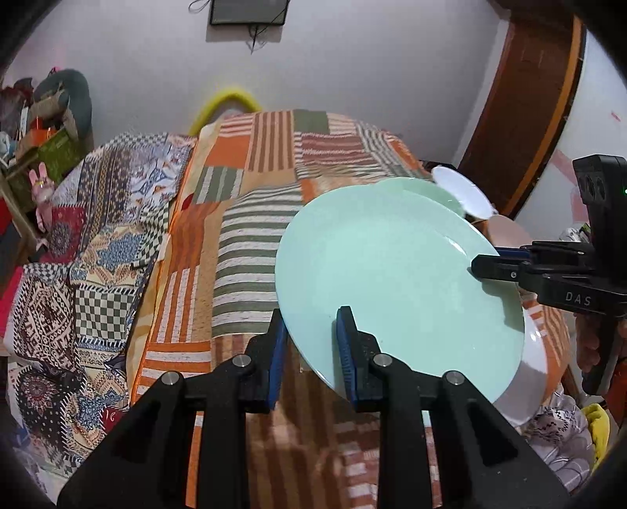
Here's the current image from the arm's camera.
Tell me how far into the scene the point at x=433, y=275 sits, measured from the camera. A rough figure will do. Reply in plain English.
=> The depth is 0.15 m.
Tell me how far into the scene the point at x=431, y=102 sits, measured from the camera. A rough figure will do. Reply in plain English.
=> The depth is 1.51 m.
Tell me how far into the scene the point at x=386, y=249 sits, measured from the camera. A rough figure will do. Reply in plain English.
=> The depth is 0.16 m.
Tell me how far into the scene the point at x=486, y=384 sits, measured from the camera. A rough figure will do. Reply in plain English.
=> The depth is 0.10 m.
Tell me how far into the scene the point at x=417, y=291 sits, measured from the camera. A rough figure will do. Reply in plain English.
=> The depth is 0.15 m.
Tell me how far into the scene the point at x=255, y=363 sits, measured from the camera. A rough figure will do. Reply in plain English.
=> The depth is 0.08 m.
